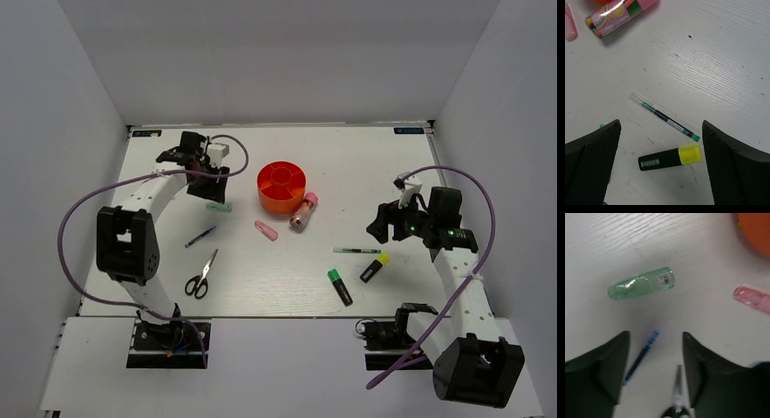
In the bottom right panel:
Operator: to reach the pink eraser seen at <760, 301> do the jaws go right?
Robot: Yes.
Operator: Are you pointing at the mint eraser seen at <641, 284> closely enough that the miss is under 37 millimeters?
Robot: Yes.
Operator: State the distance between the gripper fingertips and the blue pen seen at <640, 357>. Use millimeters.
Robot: Estimated at 125 millimeters.
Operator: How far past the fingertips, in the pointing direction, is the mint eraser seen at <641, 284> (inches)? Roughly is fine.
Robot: Approx. 3 inches.
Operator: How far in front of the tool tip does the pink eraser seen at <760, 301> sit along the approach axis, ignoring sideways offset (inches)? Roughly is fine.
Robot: 3 inches.
